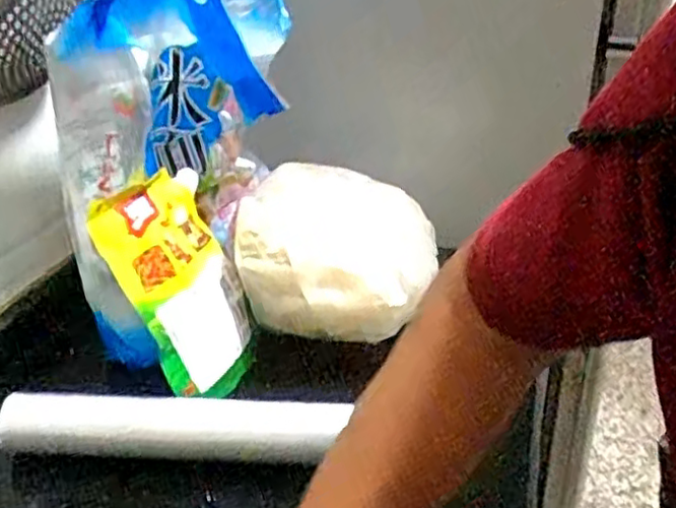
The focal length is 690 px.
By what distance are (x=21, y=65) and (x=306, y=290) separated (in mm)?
293

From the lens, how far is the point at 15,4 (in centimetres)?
50.9

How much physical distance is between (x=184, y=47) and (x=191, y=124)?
0.243 feet

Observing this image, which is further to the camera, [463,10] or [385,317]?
[463,10]

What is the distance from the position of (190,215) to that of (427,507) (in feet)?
1.17

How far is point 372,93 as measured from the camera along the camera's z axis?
2.967 feet

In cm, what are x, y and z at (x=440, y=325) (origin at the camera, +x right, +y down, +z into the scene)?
(5.5, 3.8, 37.0)

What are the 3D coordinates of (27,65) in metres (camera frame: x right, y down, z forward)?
(-0.251, -0.152, 0.558)

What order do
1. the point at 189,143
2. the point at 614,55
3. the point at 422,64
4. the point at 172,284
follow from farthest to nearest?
the point at 422,64
the point at 614,55
the point at 189,143
the point at 172,284

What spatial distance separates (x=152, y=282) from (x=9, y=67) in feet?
0.67

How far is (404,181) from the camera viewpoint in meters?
1.04

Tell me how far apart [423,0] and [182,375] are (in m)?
0.59

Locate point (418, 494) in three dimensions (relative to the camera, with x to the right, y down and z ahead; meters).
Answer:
(0.044, 0.130, 0.374)

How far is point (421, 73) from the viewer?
3.155ft

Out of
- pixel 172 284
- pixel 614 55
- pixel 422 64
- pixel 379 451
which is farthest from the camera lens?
pixel 422 64

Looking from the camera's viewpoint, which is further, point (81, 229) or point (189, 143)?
point (189, 143)

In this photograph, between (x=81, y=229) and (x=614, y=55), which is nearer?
(x=81, y=229)

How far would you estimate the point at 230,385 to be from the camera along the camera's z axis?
612 mm

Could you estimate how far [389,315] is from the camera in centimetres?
60.8

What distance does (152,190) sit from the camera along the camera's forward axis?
585 millimetres

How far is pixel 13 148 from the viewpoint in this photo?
63.1cm

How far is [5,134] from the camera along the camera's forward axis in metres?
0.61

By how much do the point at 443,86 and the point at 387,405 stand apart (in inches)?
28.48
